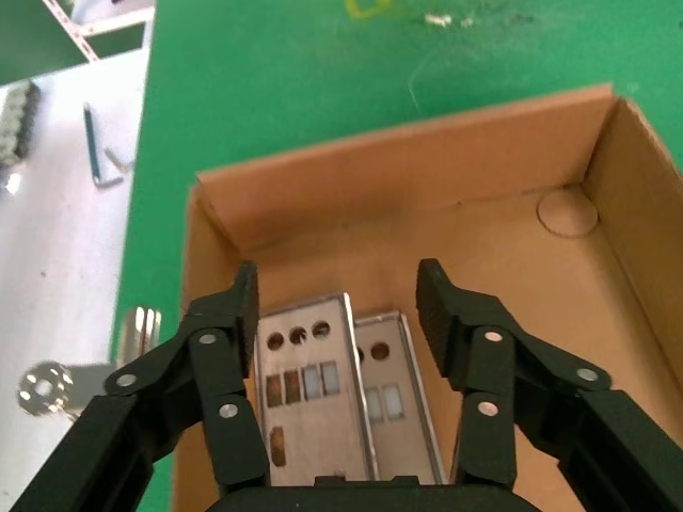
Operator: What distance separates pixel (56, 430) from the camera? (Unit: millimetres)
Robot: I'd say 326 millimetres.
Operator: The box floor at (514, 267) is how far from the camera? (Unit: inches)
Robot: The box floor at (514, 267) sits about 8 inches away.
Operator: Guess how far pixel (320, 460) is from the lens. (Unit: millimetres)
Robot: It's about 176 millimetres away.
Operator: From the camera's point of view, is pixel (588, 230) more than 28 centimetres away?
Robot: No.
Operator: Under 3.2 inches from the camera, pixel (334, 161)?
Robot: No.
